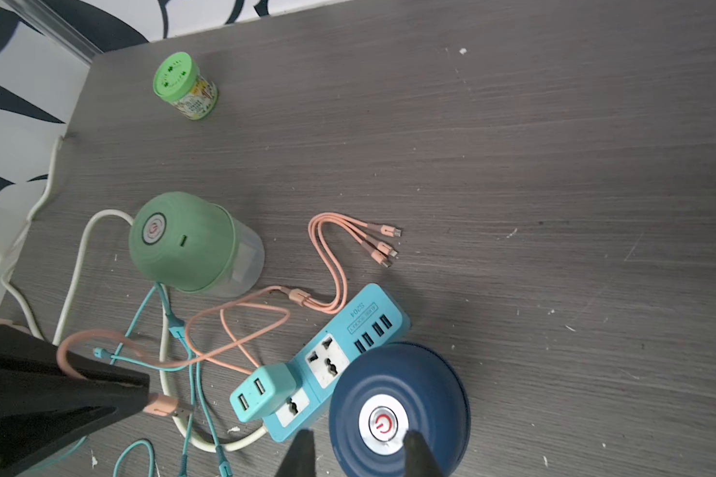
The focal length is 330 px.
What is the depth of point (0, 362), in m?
0.160
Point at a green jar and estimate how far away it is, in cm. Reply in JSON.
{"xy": [182, 86], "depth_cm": 44.0}
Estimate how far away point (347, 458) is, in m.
0.188
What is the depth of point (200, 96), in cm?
45.9
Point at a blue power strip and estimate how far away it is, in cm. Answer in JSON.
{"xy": [373, 323], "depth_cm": 28.9}
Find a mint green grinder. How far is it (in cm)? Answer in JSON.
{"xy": [195, 250], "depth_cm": 28.8}
